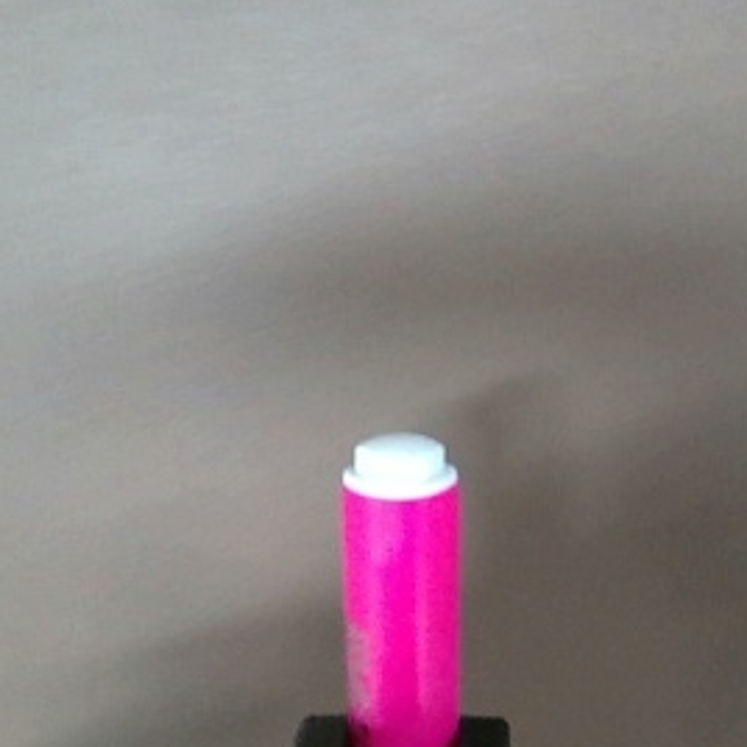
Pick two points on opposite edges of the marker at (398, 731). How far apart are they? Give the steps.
Real size ≈ 1.4 cm
Opposite edges: (352, 731), (455, 731)
Apparent size = 455 − 352 = 103 px
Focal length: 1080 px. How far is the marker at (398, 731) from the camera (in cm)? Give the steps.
Depth = focal length × real size ÷ apparent size = 1080 × 1.4 ÷ 103 = 14.7 cm
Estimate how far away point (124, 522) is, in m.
0.201
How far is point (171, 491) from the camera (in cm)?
20.1
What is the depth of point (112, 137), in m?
0.188
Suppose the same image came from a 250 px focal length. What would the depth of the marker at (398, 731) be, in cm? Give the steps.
Depth = focal length × real size ÷ apparent size = 250 × 1.4 ÷ 103 = 3.4 cm
